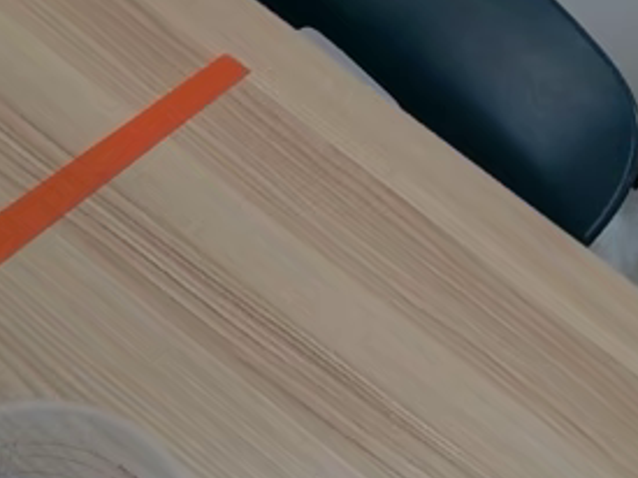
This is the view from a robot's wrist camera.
- distance the spot at (230, 465) to the spot at (131, 332) (centimeters): 7.4
- the spot at (474, 365)/the spot at (230, 465) farther from lens: spot at (474, 365)
- Distance (the spot at (458, 12), the spot at (96, 386)) (centimeters): 38.0
- the spot at (295, 56) distance from lens (centimeters): 58.3
- the spot at (131, 332) camera range (centimeters): 41.8
- camera range gap the spot at (458, 12) over the spot at (96, 386) (centimeters): 24.0
- the spot at (242, 397) distance from lens (centimeters): 42.2
- estimated 3D distance, the spot at (242, 397) to the spot at (474, 365) (centimeters): 13.6
